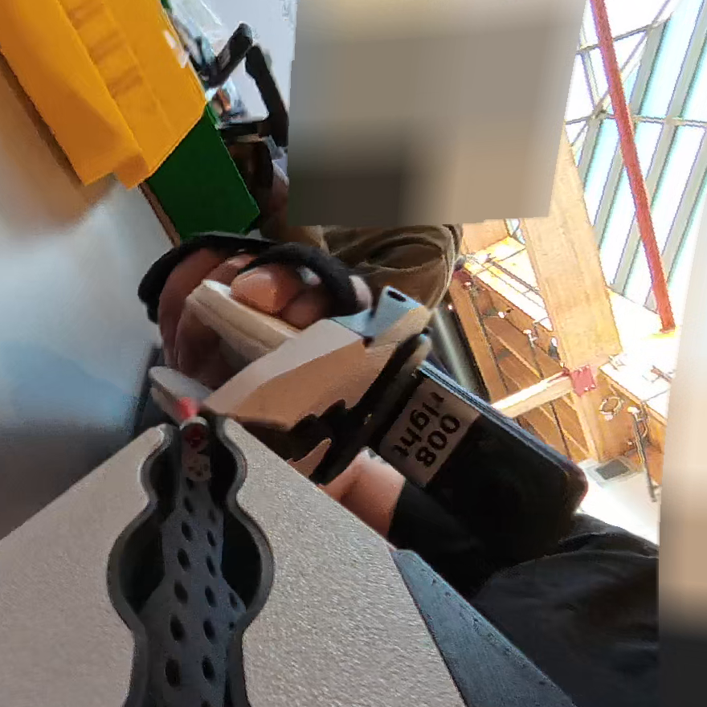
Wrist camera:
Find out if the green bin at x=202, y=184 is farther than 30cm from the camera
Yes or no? yes
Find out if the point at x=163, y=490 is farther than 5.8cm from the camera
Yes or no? yes
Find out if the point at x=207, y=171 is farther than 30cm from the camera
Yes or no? yes
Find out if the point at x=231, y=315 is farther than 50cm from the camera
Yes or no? no
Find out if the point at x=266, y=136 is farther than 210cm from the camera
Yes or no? no
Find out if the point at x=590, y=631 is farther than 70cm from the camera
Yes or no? no
